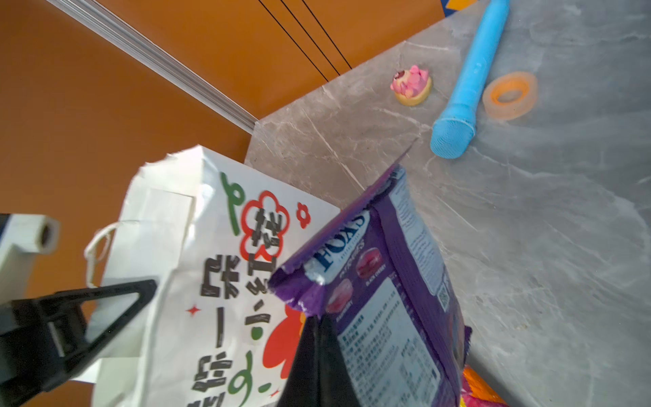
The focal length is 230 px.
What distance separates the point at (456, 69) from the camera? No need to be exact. Roughly 14 in
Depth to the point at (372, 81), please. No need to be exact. Roughly 18 in
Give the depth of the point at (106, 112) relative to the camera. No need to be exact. Roughly 21 in
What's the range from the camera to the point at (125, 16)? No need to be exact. Roughly 21 in
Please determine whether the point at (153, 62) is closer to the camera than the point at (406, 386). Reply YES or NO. NO
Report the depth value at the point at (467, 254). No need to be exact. Roughly 10 in
